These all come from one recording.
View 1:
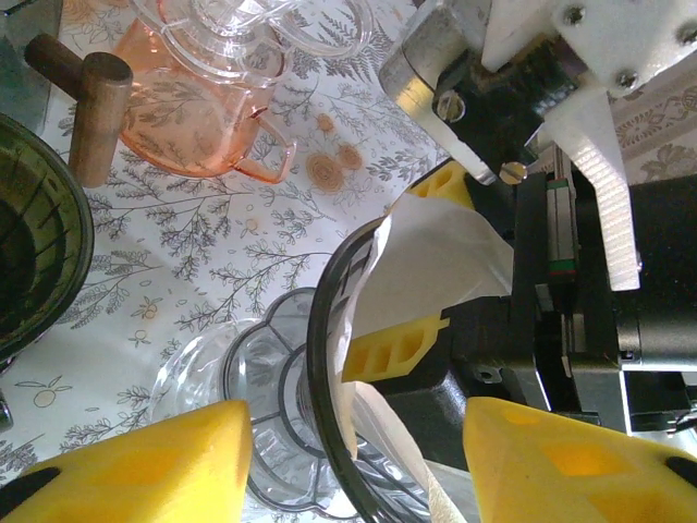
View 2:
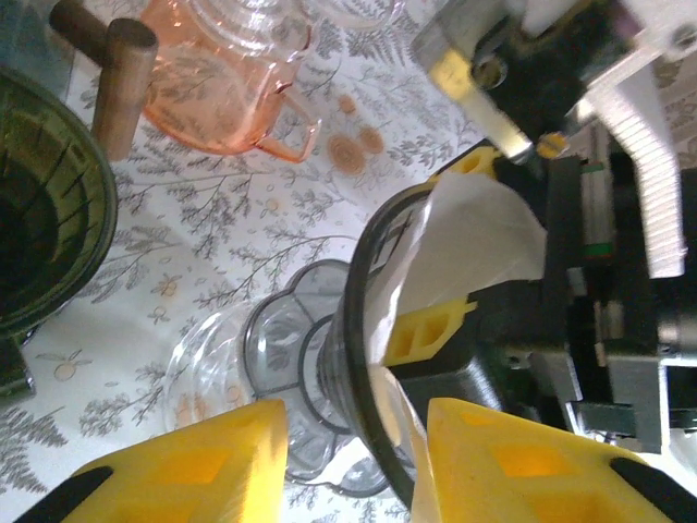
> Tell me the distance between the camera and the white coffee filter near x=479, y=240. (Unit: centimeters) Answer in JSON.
{"result_cm": 12.9}
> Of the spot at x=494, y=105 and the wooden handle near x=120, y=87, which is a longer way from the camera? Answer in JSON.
{"result": "wooden handle near x=120, y=87"}
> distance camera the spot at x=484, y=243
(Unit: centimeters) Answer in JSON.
{"result_cm": 12.9}
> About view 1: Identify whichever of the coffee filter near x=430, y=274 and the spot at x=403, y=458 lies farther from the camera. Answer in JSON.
{"result": "coffee filter near x=430, y=274"}
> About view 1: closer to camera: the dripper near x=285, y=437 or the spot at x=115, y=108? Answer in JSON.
{"result": "dripper near x=285, y=437"}
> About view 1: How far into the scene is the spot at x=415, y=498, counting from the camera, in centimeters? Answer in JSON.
{"result_cm": 13.4}
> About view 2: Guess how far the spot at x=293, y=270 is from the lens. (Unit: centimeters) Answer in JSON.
{"result_cm": 29.9}
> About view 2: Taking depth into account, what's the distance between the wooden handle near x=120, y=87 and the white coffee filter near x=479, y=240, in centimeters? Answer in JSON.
{"result_cm": 17.1}
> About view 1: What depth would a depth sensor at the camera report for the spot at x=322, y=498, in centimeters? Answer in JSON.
{"result_cm": 16.7}
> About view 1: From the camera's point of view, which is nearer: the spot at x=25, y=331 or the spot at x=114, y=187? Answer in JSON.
{"result": "spot at x=25, y=331"}
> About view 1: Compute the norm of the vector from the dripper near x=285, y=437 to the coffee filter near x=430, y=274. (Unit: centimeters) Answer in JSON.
{"result_cm": 8.6}
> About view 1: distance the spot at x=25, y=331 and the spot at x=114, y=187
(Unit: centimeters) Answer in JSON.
{"result_cm": 13.8}
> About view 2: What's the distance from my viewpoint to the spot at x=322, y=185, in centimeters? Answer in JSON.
{"result_cm": 34.0}
